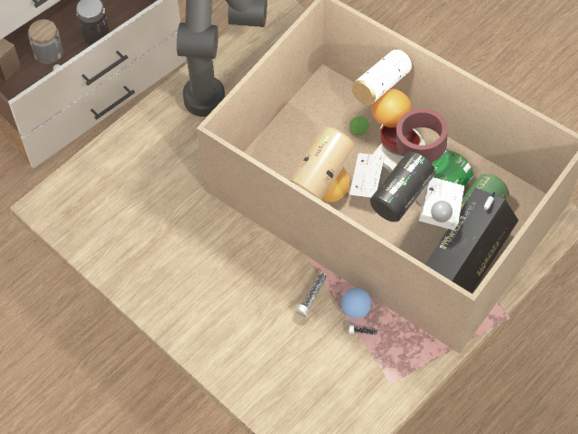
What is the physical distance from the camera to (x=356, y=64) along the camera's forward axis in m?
2.53

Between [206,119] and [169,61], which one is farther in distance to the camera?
[169,61]

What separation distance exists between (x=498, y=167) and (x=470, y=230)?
266 millimetres

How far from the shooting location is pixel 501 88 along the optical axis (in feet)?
11.57

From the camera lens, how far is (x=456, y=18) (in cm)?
365.5

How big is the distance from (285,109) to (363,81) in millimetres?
292

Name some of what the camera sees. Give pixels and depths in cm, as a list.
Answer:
- card (367, 174): 239.8 cm
- ball (442, 211): 220.8 cm

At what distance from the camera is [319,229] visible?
225.7 cm

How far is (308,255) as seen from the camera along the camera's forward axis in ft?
7.79

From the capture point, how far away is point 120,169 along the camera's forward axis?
2483 mm

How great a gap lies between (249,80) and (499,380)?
1163 mm

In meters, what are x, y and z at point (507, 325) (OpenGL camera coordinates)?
(0.558, -0.276, -3.152)

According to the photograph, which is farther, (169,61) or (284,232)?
(169,61)

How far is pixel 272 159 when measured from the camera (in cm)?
248.8

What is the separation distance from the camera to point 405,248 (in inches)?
93.82

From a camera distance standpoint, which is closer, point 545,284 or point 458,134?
point 458,134

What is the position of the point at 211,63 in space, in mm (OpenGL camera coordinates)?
(-153, 304, -2443)

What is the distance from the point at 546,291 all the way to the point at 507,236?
37.36 inches
